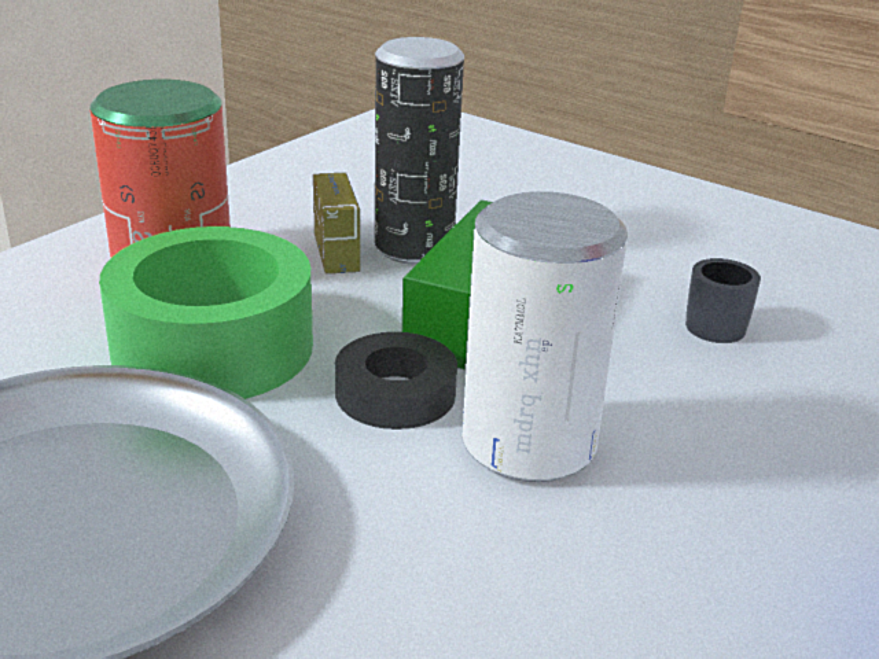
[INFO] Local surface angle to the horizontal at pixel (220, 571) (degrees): 21
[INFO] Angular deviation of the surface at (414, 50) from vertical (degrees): 90
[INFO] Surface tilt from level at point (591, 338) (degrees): 90
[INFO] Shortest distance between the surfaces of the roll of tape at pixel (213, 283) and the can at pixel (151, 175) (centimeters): 1.2
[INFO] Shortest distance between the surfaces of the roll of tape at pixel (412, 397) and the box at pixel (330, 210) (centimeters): 10.5
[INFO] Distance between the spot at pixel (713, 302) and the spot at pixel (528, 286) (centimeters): 19.7
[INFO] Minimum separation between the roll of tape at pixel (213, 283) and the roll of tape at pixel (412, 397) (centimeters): 2.3
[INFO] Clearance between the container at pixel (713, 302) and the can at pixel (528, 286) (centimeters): 11.7
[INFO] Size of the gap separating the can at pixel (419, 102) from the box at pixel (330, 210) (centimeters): 1.4
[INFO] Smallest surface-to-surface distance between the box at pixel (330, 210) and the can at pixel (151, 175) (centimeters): 5.5
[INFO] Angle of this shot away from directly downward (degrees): 59
